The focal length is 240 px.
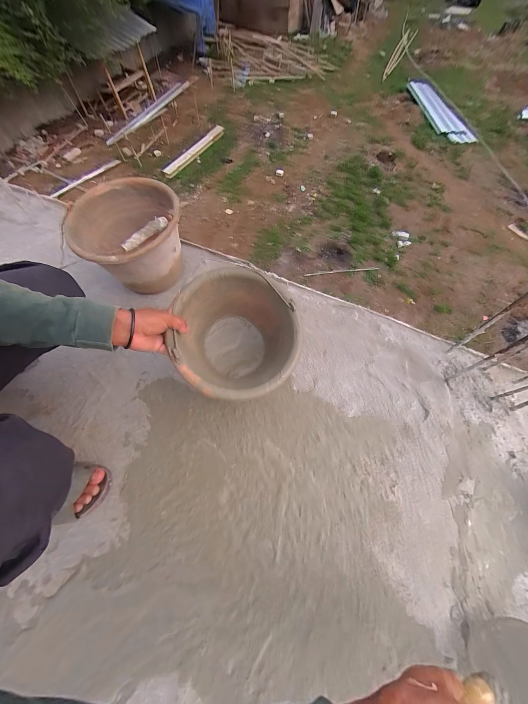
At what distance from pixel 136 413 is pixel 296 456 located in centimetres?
38.8

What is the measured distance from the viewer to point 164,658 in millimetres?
406

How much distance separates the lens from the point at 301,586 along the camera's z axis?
438mm

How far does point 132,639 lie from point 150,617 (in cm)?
3.8

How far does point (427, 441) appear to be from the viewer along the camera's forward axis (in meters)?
0.54

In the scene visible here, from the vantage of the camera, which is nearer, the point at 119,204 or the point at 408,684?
the point at 408,684

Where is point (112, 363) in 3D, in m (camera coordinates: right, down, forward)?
(-0.398, 0.031, 0.644)

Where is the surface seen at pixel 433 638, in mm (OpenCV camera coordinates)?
(281, 474, 404)

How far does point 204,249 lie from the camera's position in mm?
800

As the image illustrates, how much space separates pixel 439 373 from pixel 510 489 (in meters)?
0.26

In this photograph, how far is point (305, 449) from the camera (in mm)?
533

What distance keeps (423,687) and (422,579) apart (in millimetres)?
207

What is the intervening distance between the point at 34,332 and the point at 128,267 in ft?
1.10

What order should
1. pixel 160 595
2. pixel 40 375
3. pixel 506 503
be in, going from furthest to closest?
1. pixel 40 375
2. pixel 506 503
3. pixel 160 595

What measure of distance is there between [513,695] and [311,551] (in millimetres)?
299

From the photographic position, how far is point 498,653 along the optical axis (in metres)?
0.37

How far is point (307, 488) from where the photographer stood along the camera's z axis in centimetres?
50.1

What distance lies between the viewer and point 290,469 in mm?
517

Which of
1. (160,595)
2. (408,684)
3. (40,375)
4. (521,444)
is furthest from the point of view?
(40,375)

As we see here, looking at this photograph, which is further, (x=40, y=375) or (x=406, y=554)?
(x=40, y=375)

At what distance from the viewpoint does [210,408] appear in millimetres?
579

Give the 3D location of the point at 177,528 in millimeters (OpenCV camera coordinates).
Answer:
(-171, 348, 481)

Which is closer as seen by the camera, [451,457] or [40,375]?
[451,457]
